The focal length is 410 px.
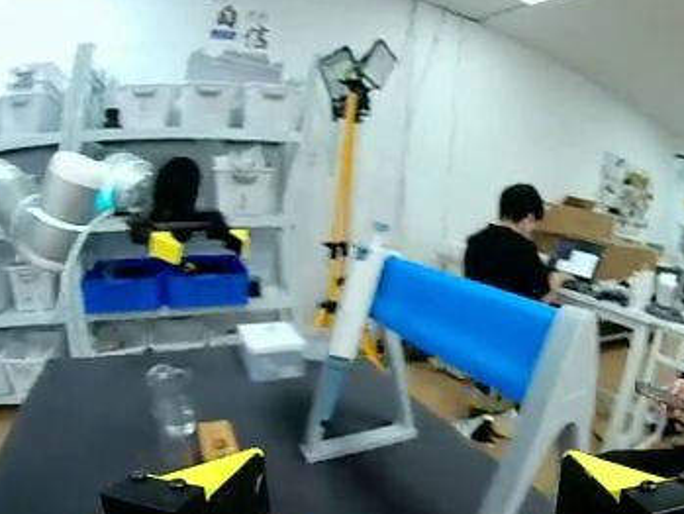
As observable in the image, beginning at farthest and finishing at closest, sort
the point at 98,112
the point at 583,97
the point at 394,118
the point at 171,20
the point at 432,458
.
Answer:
the point at 583,97 → the point at 394,118 → the point at 171,20 → the point at 98,112 → the point at 432,458

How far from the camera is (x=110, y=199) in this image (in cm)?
55.8

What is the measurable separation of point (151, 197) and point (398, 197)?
2.448m

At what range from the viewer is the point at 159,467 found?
44.0 cm

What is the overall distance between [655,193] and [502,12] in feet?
10.788

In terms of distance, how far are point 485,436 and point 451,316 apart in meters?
1.768

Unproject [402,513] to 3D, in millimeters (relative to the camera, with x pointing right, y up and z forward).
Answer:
(57, -276, 385)

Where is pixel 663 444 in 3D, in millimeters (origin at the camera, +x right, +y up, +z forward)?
(1681, -962, 1531)

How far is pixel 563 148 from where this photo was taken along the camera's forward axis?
11.111 ft

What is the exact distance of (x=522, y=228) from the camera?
173.4cm

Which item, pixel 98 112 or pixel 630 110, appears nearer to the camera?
pixel 98 112

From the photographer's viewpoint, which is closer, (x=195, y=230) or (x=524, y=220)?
(x=195, y=230)

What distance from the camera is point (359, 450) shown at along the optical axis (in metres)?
0.506

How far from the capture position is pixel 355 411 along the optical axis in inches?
24.24

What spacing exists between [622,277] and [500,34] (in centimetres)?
227.9

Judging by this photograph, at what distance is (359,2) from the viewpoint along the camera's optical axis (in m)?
2.495

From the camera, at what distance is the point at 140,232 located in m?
0.449

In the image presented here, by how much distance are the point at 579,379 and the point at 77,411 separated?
0.696 metres

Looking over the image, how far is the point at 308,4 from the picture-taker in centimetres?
237.7

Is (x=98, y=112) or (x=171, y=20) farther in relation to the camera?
(x=171, y=20)

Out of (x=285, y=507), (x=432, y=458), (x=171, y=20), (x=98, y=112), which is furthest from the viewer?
(x=171, y=20)

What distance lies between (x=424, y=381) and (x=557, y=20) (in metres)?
2.853

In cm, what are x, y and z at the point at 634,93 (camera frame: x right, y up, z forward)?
(299.9, 191.6, 340.1)
